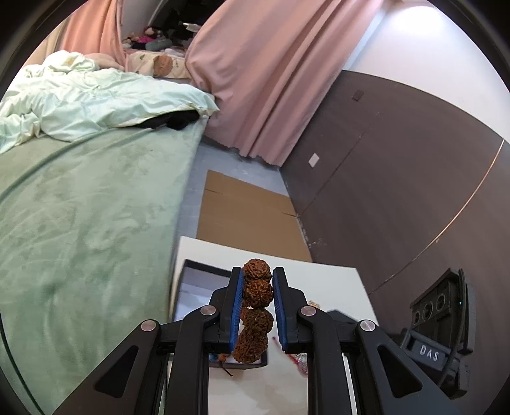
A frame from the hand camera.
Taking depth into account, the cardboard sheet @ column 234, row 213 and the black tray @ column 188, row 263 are thirty-six inches apart.
